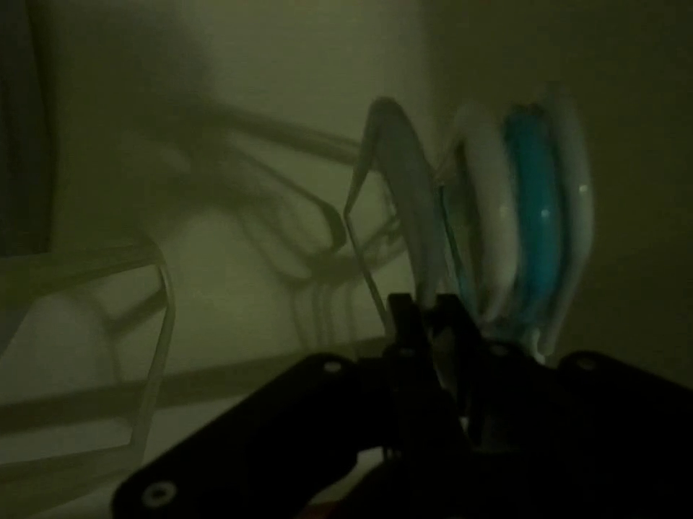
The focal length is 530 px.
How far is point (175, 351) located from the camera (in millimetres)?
575

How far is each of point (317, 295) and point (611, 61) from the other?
1.223 feet

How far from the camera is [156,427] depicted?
0.59m

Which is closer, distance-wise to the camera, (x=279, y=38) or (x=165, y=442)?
(x=279, y=38)

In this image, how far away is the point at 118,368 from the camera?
577mm

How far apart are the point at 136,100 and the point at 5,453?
427 millimetres

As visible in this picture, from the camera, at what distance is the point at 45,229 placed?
533 millimetres

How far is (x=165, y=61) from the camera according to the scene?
0.53 m

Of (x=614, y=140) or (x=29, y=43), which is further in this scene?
(x=614, y=140)

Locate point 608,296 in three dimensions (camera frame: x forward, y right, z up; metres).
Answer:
(0.557, 0.272, -0.039)

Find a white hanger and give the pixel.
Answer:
(494, 217)

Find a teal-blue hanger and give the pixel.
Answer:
[535, 210]

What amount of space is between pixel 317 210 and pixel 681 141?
365mm

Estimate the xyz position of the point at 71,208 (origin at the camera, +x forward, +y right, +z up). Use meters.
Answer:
(0.543, -0.286, 0.053)

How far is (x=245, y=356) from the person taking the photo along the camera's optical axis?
22.69 inches

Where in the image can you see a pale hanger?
[405, 188]

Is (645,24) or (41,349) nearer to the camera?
(645,24)

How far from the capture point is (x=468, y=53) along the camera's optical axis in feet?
1.74

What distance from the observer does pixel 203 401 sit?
586 mm

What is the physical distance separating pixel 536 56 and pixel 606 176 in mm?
138
